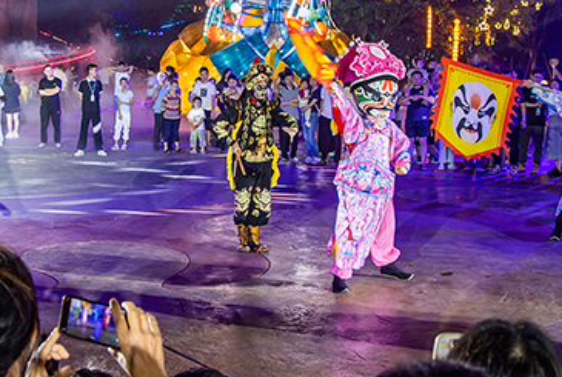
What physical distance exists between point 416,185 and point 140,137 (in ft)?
29.3

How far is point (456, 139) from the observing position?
26.8ft

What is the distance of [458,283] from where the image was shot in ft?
25.3

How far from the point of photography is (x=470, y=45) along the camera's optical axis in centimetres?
3013

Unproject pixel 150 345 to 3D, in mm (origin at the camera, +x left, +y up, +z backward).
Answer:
(321, -380, -2039)

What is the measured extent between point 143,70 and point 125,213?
28.0 metres

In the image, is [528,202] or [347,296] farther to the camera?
[528,202]

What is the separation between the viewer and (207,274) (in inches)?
303

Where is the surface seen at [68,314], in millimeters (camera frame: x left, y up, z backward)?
(566, -336, -2199)

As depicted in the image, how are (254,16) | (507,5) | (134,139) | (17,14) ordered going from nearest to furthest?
(254,16) → (134,139) → (507,5) → (17,14)

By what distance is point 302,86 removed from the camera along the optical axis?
1574cm

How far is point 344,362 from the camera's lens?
5.59 metres

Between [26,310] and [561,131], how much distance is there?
1347 centimetres

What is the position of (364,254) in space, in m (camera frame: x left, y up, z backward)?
(-0.69, -0.55, -7.33)

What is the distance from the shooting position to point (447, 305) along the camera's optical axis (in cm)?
703

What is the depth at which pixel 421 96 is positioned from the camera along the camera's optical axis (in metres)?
14.9

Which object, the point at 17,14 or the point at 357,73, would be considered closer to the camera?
the point at 357,73

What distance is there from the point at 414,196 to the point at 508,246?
326cm

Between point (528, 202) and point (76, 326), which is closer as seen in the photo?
point (76, 326)

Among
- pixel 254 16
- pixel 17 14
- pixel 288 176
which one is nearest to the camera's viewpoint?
pixel 254 16

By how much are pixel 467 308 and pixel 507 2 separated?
83.0 feet

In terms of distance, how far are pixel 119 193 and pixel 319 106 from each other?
4.88m

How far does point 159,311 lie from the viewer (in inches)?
257
